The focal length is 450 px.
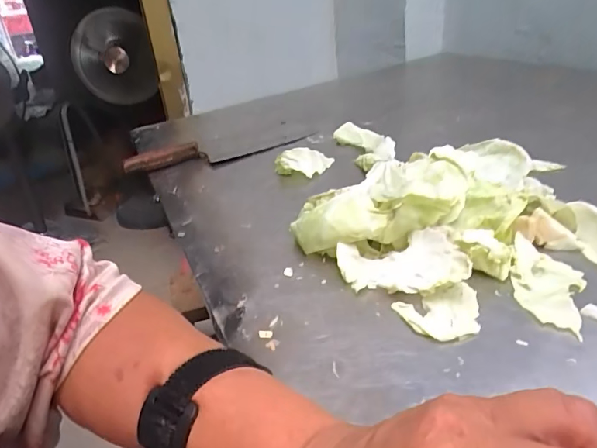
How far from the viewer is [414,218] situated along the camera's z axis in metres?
0.390

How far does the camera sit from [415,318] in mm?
336

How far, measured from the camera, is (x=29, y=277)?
0.248 m

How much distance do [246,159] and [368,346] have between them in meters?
0.438

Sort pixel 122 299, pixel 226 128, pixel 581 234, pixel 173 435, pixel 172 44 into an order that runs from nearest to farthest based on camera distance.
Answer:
1. pixel 173 435
2. pixel 122 299
3. pixel 581 234
4. pixel 226 128
5. pixel 172 44

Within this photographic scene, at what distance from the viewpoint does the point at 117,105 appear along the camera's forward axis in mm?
2073

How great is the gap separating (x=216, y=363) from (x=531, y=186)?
0.391m

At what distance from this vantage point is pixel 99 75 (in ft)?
6.793

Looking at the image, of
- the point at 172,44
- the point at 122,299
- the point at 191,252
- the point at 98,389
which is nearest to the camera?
the point at 98,389

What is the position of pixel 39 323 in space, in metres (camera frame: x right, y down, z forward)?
(-0.140, 0.054, 0.244)

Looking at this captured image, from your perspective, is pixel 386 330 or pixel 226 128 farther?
pixel 226 128

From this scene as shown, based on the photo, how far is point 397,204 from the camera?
38.9 cm

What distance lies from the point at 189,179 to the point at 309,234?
303mm

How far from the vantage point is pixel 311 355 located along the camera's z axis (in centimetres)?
31.7

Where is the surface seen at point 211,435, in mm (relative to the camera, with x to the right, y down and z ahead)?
(-42, 102, 218)

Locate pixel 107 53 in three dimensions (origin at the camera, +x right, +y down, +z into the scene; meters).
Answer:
(-0.847, -0.758, 1.993)

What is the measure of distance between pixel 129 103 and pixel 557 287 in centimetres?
200.5

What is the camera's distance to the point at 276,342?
33.3 centimetres

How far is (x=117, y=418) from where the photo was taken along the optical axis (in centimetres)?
24.7

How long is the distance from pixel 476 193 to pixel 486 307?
12.8 centimetres

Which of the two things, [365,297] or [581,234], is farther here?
[581,234]

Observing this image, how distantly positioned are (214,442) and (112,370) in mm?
78
